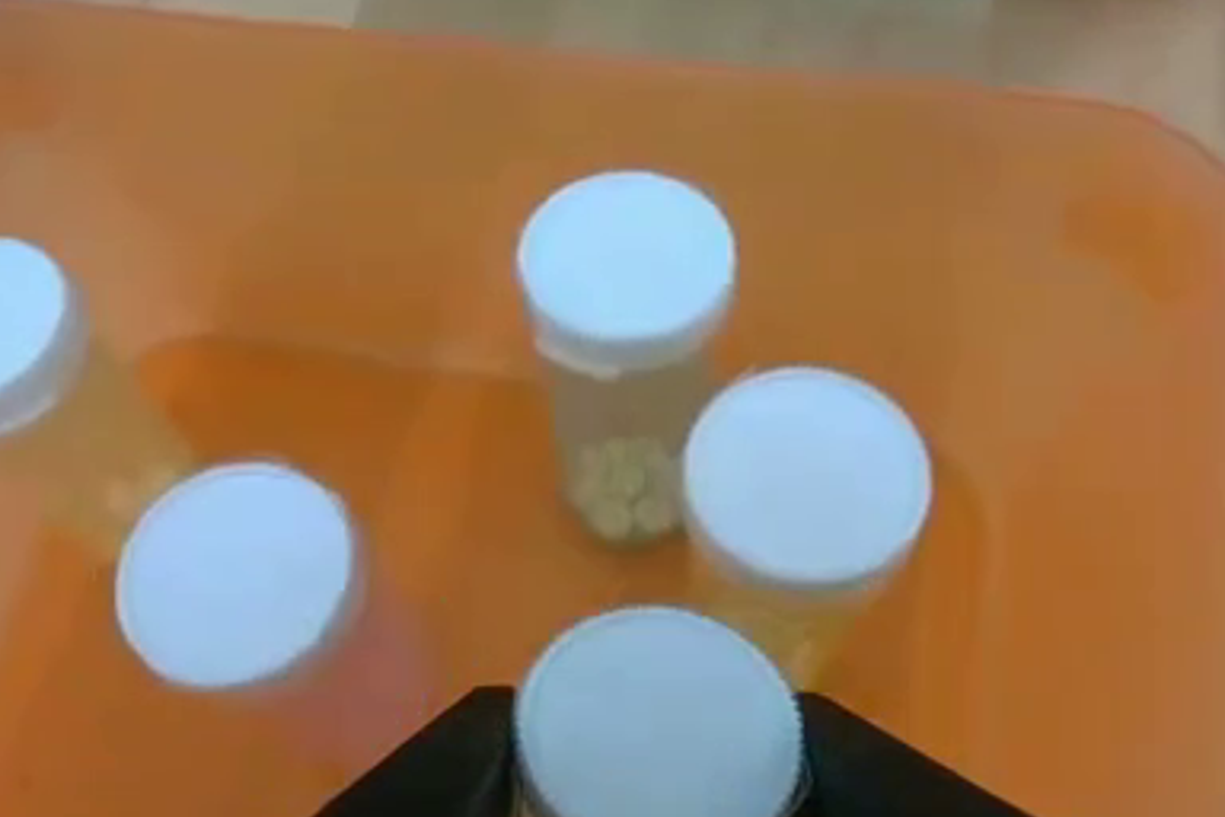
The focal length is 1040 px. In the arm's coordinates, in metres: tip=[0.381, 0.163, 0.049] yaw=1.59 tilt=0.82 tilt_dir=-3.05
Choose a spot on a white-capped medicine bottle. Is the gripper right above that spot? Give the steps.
White-capped medicine bottle: at (658, 729)
Going straight down, the gripper lands at: (653, 743)
Offset right in the picture ~ 0.001 m
Offset up in the picture ~ -0.005 m
Picture right, in the arm's axes = (cos(yaw), sin(yaw)) = (cos(1.59), sin(1.59)) = (-0.019, 1.000)
Picture up, in the arm's axes = (-sin(yaw), cos(yaw)) = (-1.000, -0.019)
Move = offset right * picture right + offset up * picture up = 0.001 * (-0.019, 1.000) + (-0.005) * (-1.000, -0.019) = (0.005, 0.001) m
Target = tip + move = (0.381, 0.163) + (0.005, 0.001) = (0.386, 0.164) m
Length of the move = sqrt(0.005**2 + 0.001**2) = 0.005 m
Lined up (within 0.02 m)? 0.005 < 0.02, so yes
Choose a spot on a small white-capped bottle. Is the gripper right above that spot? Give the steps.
Small white-capped bottle: at (630, 234)
Going straight down, the gripper lands at: (653, 743)
Offset right in the picture ~ 0.000 m
Offset up in the picture ~ 0.060 m
Picture right, in the arm's axes = (cos(yaw), sin(yaw)) = (cos(1.59), sin(1.59)) = (-0.019, 1.000)
Picture up, in the arm's axes = (-sin(yaw), cos(yaw)) = (-1.000, -0.019)
Move = offset right * picture right + offset up * picture up = 0.000 * (-0.019, 1.000) + 0.060 * (-1.000, -0.019) = (-0.060, -0.001) m
Target = tip + move = (0.381, 0.163) + (-0.060, -0.001) = (0.321, 0.162) m
Length of the move = sqrt((-0.060)**2 + (-0.001)**2) = 0.060 m
Lined up (within 0.02 m)? 0.060 >= 0.02, so no
